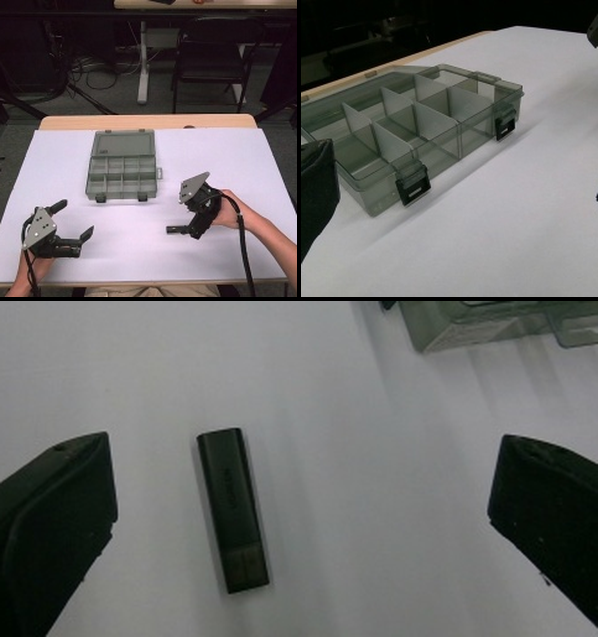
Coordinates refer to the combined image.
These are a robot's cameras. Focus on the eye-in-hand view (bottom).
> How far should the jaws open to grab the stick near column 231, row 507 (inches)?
Probably around 0.6 inches.
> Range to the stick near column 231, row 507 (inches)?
The depth is 5.9 inches.
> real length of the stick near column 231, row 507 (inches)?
2.4 inches.
